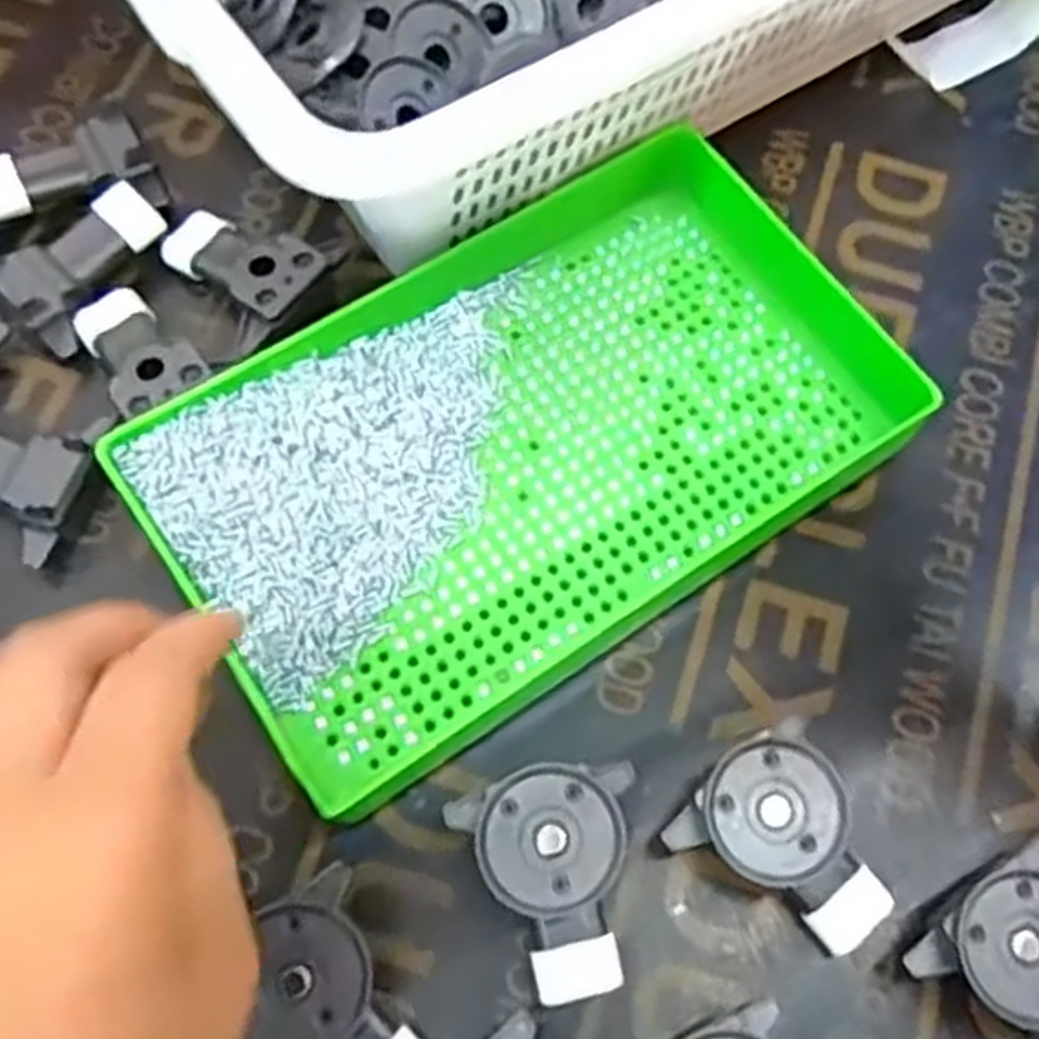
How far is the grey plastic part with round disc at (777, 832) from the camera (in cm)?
32.9
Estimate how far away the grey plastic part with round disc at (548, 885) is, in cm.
32.4
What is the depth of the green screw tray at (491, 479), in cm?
37.2
